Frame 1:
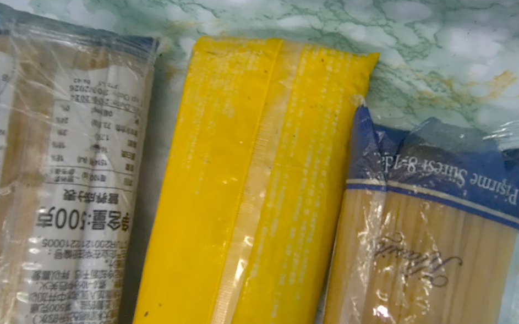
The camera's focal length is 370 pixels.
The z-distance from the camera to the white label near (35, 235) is 16.3 cm.
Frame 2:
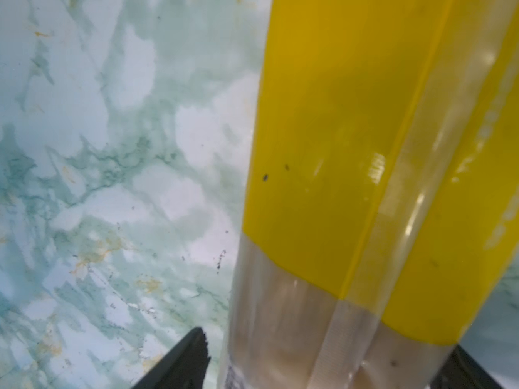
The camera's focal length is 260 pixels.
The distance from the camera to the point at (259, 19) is 9.2 cm.
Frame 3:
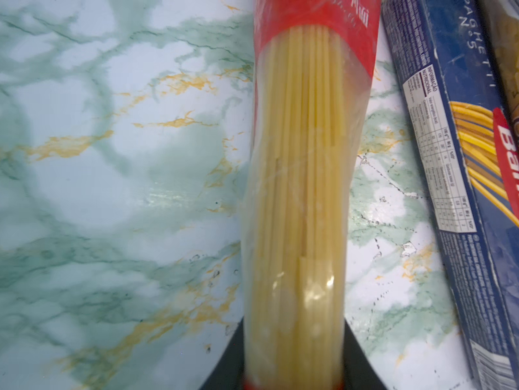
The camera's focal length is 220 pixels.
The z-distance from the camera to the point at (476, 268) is 11.5 cm.
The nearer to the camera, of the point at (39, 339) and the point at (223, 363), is the point at (223, 363).
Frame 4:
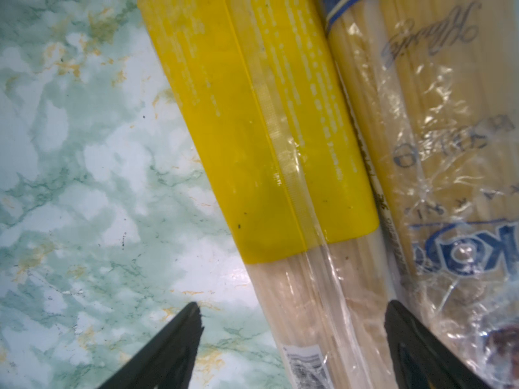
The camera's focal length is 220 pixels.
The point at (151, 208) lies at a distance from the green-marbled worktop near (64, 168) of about 7.8 cm.
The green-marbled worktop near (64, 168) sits 18.9 cm from the camera.
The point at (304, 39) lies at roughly 8.7 cm from the camera.
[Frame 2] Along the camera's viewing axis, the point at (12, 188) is 23.2 cm out.
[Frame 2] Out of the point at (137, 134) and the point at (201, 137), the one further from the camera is the point at (137, 134).
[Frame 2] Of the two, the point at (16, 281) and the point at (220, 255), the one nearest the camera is the point at (220, 255).
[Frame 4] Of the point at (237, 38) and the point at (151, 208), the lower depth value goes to the point at (237, 38).
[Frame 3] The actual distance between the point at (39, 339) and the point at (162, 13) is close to 16.9 cm.
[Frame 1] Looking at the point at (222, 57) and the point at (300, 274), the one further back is the point at (222, 57).
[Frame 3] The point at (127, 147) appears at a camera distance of 13.0 cm.
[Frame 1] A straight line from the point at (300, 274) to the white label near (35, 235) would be 10.4 cm long.
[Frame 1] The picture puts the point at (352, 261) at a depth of 13.4 cm.
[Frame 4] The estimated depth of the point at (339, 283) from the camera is 9.5 cm.
